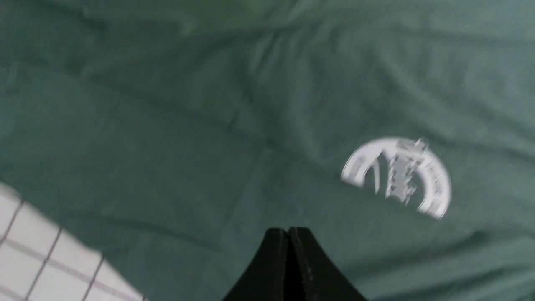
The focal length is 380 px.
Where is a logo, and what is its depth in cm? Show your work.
Position in the image: (394, 165)
Edge pixels: (357, 149), (450, 186)
Size in the image = sqrt((450 - 357)^2 + (186 - 149)^2) = 100 px
True size ≈ 7.7 cm
Depth = focal length * true size / size in the image = 380 * 7.7 / 100 = 29.3 cm
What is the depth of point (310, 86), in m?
0.329
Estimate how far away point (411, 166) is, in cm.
30.4
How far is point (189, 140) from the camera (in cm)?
33.2
